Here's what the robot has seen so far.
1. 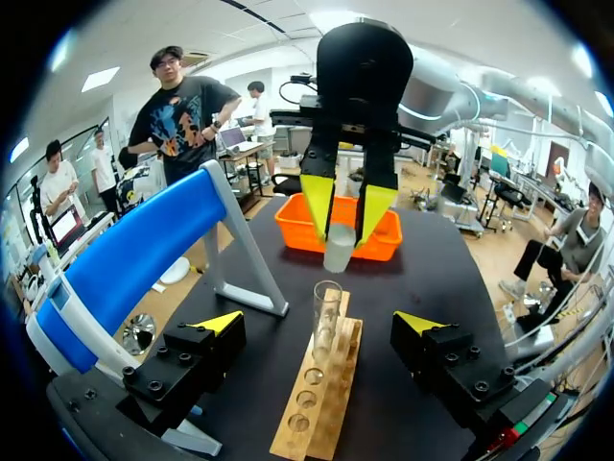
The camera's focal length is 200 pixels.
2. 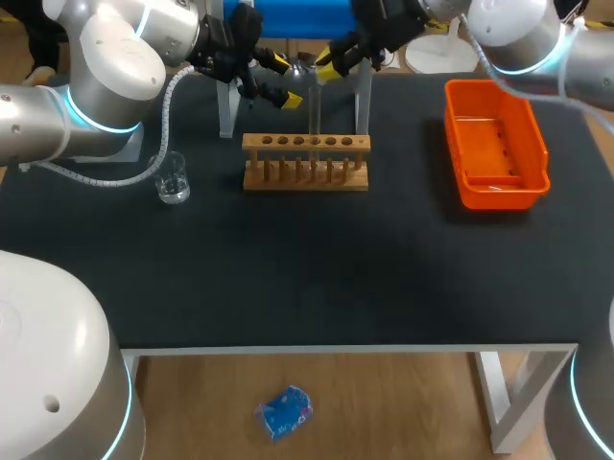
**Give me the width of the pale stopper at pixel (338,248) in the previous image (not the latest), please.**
1.7 cm

